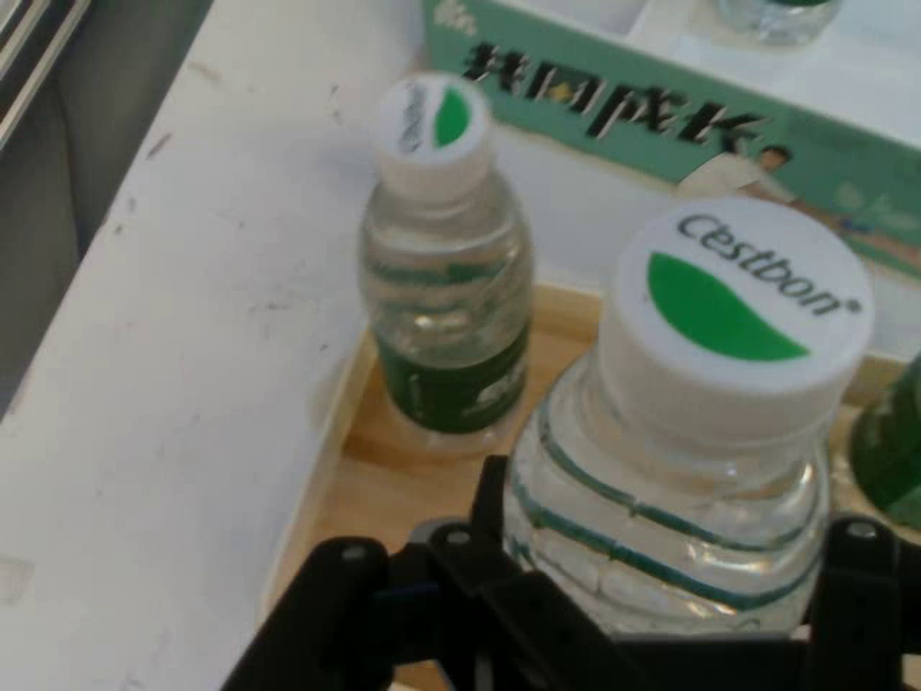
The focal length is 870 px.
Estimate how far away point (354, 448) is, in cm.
37.3
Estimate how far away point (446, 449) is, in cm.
35.3
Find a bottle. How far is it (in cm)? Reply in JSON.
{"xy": [446, 258], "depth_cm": 23.7}
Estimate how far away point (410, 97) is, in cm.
21.8
